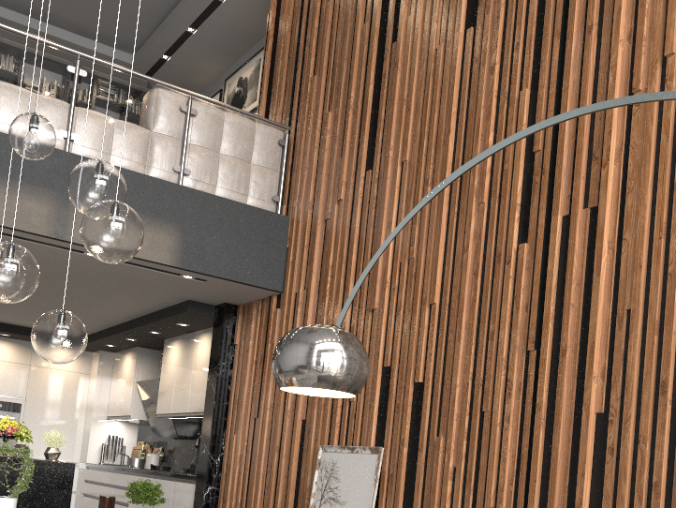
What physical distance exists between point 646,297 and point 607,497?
2.89 ft

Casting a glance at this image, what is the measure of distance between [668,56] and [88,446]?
8.01 metres

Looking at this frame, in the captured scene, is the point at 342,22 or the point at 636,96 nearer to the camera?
the point at 636,96

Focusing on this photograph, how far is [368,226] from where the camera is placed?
18.5ft

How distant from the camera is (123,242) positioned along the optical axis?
123 inches

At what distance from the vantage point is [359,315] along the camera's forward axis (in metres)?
5.47

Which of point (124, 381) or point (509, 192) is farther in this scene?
point (124, 381)

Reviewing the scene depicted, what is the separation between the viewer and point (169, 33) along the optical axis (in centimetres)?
929

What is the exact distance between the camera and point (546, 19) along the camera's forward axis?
15.1ft

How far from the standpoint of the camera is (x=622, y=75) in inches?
161

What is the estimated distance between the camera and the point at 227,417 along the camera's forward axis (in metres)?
6.81

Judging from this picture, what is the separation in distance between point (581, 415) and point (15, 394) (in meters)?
7.82

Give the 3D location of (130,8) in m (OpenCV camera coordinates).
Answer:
(-2.19, -2.52, 9.32)

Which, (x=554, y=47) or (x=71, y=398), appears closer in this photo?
(x=554, y=47)

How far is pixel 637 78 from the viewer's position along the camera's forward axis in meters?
3.97

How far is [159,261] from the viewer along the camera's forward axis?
596cm

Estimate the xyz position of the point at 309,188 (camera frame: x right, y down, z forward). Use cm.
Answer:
(-22, -48, 643)

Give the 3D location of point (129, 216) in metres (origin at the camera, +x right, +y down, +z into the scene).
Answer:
(-0.79, -0.14, 3.17)

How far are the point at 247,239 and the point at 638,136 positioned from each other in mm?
3242

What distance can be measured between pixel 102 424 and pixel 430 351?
6.34m

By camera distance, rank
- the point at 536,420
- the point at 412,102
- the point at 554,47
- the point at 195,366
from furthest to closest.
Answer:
the point at 195,366 > the point at 412,102 > the point at 554,47 > the point at 536,420

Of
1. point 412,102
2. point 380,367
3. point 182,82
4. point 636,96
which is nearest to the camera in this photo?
point 636,96

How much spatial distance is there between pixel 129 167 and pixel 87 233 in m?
3.06
